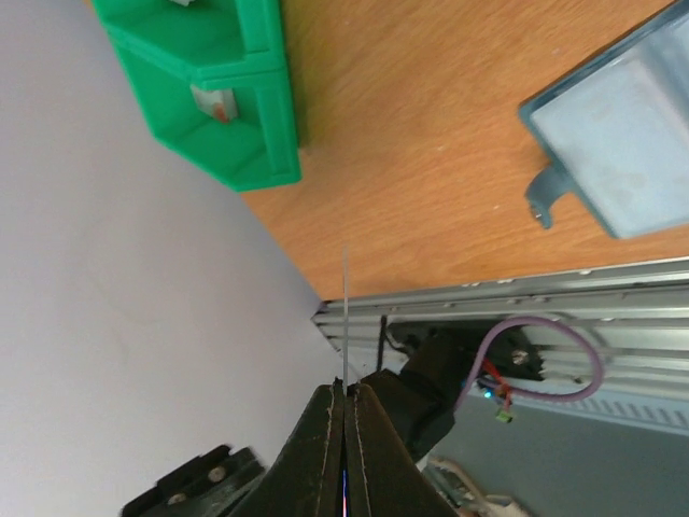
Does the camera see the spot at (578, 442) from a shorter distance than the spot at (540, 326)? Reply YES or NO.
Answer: NO
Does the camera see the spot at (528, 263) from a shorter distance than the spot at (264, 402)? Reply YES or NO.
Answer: YES
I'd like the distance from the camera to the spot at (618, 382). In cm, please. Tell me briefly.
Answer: 34.7 cm from the camera.
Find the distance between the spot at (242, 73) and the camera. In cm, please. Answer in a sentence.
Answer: That's 32.5 cm.
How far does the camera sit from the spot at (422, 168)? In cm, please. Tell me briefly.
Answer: Approximately 34.1 cm.
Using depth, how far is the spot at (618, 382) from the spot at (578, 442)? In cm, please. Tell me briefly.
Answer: roughly 12.9 cm
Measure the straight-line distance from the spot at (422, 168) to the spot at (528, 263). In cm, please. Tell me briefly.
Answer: Straight line: 11.2 cm.
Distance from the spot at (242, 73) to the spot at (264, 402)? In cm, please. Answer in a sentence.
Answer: I get 51.5 cm.
